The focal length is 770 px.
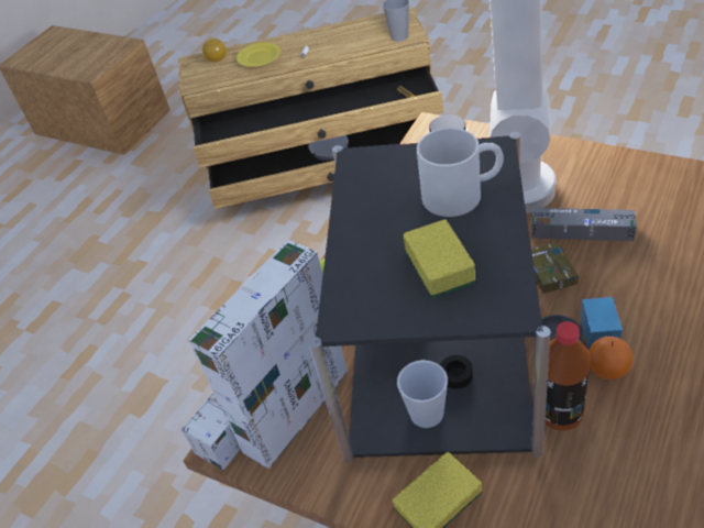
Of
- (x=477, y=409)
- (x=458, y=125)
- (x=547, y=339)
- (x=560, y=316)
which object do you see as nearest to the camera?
(x=547, y=339)

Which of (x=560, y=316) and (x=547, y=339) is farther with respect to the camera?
(x=560, y=316)

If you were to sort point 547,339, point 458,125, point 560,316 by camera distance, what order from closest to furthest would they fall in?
point 547,339, point 560,316, point 458,125

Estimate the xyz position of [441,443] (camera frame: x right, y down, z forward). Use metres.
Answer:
(0.135, 0.271, 1.156)

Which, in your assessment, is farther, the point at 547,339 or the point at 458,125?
the point at 458,125

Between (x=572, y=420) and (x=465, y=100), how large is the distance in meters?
1.900

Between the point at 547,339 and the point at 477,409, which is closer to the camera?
the point at 547,339

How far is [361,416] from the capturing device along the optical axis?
1.211 meters

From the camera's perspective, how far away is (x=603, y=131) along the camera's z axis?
2.599 meters

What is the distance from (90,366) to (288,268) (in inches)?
52.93

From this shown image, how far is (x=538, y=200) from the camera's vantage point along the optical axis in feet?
4.798

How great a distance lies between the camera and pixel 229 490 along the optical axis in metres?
1.869

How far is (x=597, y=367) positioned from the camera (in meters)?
1.173

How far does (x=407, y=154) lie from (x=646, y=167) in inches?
23.45

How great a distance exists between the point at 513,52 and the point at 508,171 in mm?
245

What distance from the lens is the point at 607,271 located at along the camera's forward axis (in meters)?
1.354

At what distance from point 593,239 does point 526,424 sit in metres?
0.423

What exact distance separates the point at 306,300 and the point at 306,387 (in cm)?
16.3

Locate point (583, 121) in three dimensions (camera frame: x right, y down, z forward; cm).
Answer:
(80.5, -49.5, 265.2)

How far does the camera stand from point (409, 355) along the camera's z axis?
1.279 metres

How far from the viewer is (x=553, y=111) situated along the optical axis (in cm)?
271.4

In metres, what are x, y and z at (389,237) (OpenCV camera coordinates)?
(0.054, -0.038, 1.084)

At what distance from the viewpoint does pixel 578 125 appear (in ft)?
8.659
